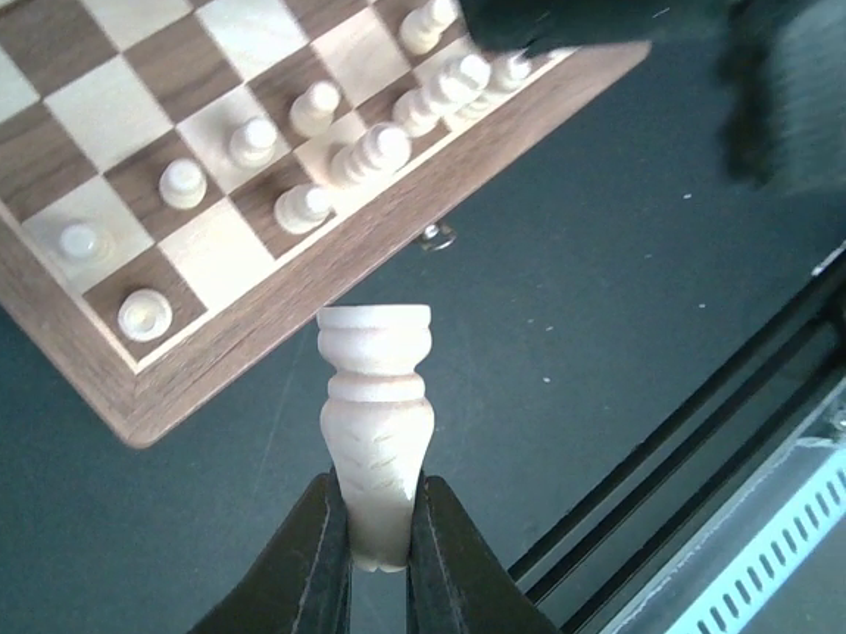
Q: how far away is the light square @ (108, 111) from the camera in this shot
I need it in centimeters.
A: About 19.8 centimeters from the camera.
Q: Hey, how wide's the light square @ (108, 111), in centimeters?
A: I'd say 3.0 centimeters.
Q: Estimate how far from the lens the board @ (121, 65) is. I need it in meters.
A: It's 0.199 meters away.
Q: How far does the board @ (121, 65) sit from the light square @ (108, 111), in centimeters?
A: Looks like 1.7 centimeters.
